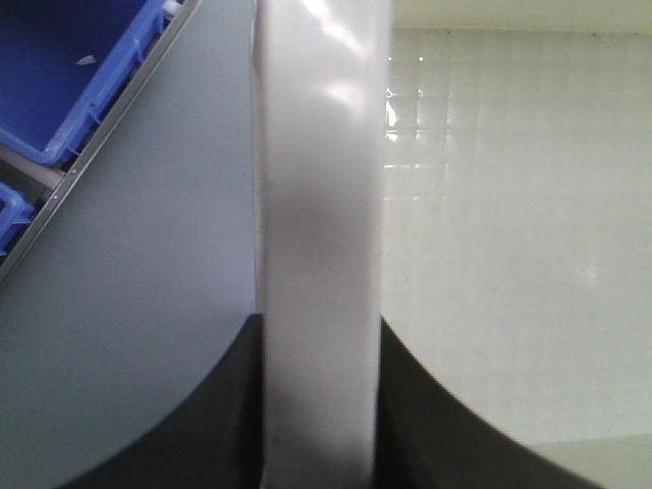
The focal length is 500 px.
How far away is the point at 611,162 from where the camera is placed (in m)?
0.296

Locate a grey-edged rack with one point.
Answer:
(114, 119)

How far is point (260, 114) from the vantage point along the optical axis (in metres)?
0.073

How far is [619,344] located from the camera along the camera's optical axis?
1.004 ft

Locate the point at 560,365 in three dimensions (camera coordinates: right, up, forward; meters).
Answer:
(0.146, -0.084, 0.302)

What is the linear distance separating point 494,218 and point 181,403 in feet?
0.798

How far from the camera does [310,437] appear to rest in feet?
0.265

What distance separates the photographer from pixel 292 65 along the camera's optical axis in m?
0.069

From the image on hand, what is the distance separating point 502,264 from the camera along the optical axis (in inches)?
11.51

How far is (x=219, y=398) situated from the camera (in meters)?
0.080

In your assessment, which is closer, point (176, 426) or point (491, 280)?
point (176, 426)

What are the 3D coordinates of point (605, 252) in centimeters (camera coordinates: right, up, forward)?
(17.1, -1.7, 30.0)

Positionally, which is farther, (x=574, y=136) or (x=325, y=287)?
(x=574, y=136)

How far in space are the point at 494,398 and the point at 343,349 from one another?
0.256m

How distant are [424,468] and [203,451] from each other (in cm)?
2.8

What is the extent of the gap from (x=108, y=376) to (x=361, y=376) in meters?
1.133

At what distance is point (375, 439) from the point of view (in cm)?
8.2
